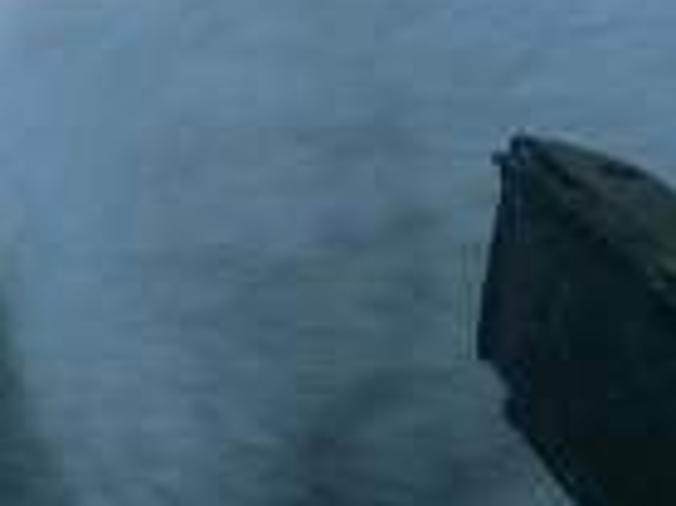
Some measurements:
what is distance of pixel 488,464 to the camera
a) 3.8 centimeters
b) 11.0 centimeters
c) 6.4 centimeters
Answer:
b) 11.0 centimeters
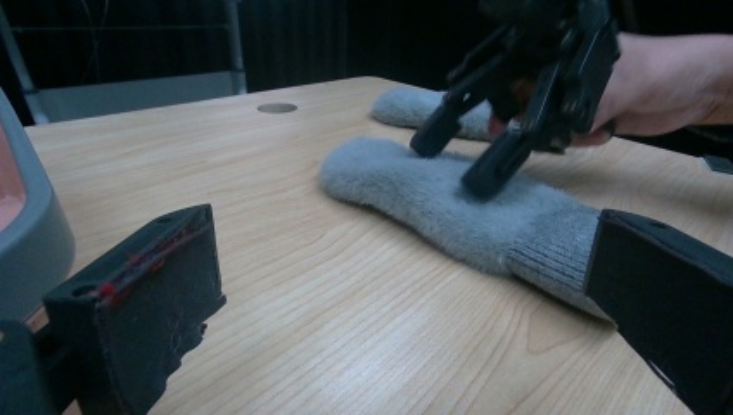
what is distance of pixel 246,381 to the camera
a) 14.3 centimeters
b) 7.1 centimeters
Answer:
a) 14.3 centimeters
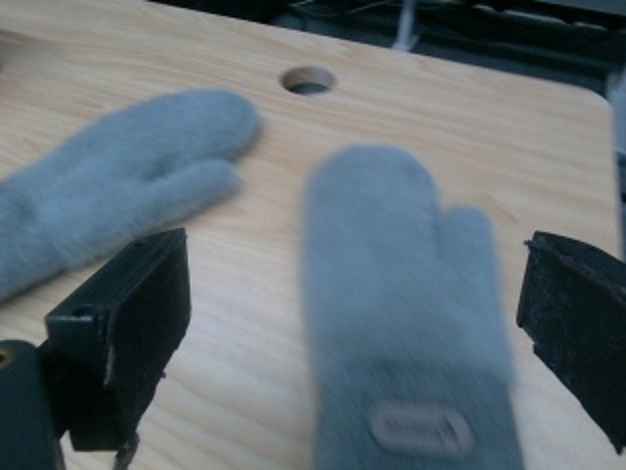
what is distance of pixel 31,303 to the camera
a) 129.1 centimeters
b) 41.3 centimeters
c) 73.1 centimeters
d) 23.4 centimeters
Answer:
d) 23.4 centimeters
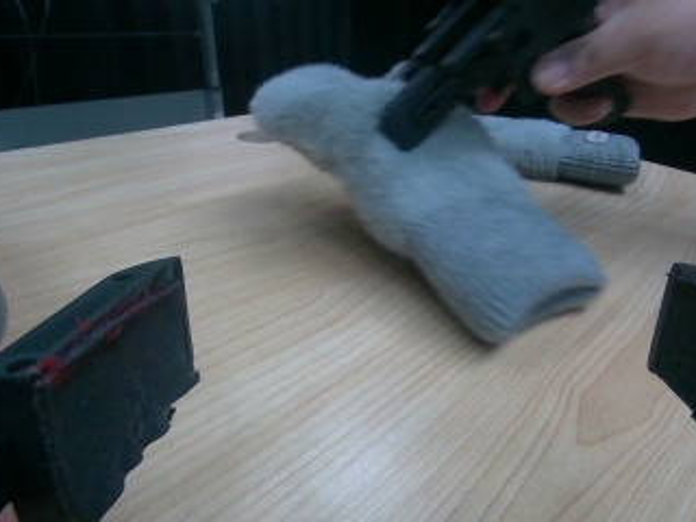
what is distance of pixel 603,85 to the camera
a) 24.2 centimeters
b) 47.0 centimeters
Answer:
a) 24.2 centimeters
